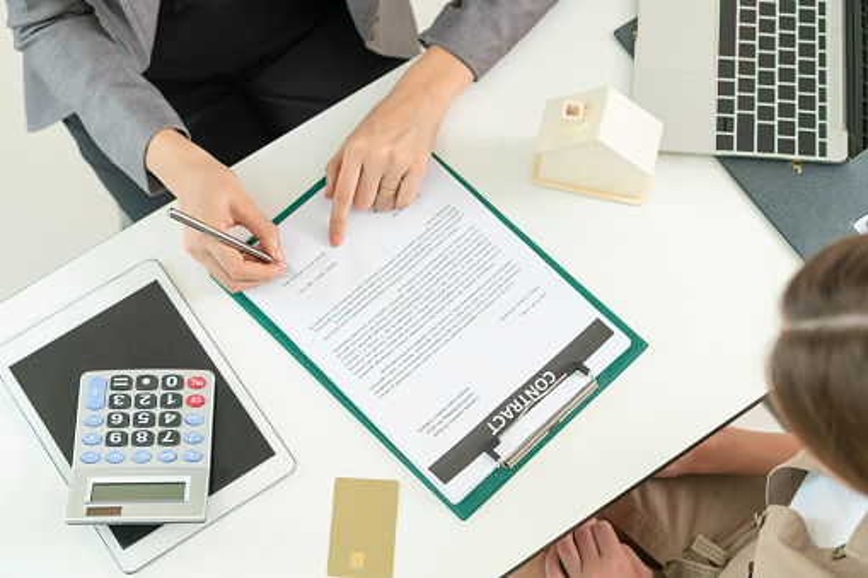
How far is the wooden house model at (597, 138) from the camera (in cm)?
85.4
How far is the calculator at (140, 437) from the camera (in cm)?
80.2
